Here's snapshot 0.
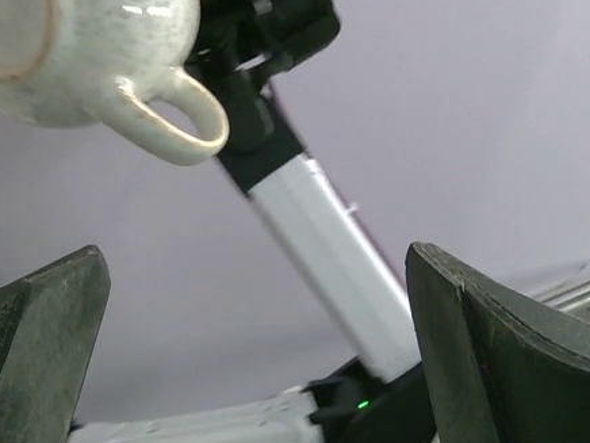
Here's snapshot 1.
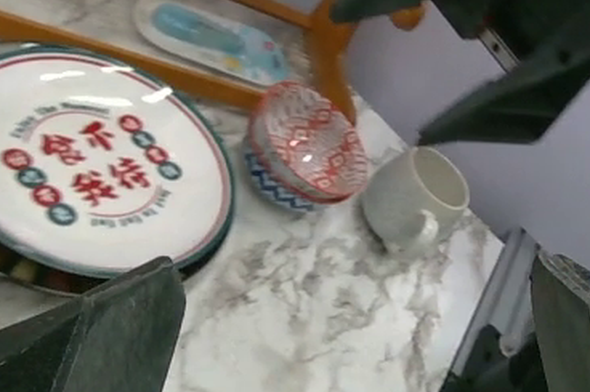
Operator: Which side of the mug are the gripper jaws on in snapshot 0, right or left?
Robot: Right.
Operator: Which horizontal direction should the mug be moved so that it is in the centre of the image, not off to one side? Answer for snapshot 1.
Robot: Left.
